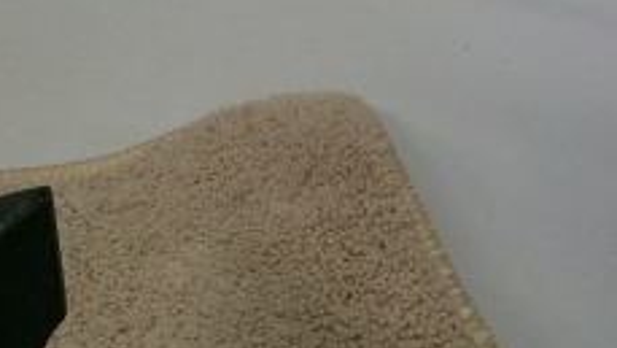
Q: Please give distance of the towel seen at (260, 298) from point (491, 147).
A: 8.3 cm
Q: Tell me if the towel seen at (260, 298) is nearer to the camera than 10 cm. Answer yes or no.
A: No
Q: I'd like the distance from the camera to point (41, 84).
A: 23.7 cm
